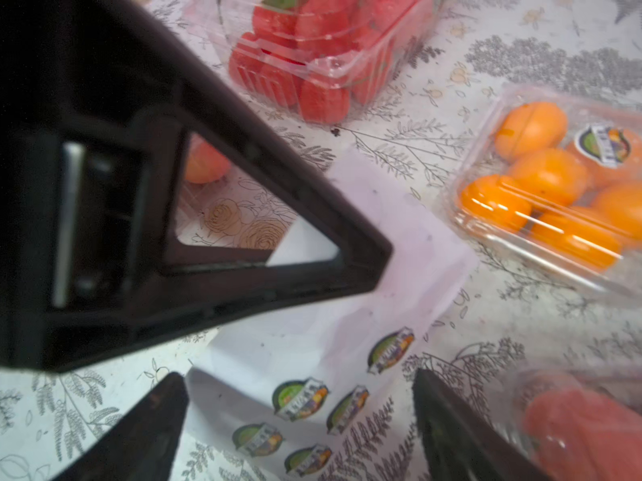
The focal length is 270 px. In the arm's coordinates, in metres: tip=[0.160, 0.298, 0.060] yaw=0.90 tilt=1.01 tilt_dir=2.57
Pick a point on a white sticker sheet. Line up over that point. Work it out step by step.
White sticker sheet: at (335, 333)
Spot straight below the gripper: (300, 389)
Gap right in the picture ≈ 0.014 m
Gap up in the picture ≈ 0.013 m
Picture right, in the arm's axes = (cos(yaw), sin(yaw)) = (cos(0.90), sin(0.90)) = (0.622, 0.783)
Picture up, in the arm's axes = (-sin(yaw), cos(yaw)) = (-0.783, 0.622)
Move = gap right × picture right + gap up × picture up = 0.014 × (0.622, 0.783) + 0.013 × (-0.783, 0.622) = (-0.001, 0.019) m
Target = tip + move = (0.160, 0.298) + (-0.001, 0.019) = (0.159, 0.317) m
Distance to move = √((-0.001)² + 0.019²) = 0.019 m
Lined up already (within 0.02 m)? 0.019 < 0.02, so yes
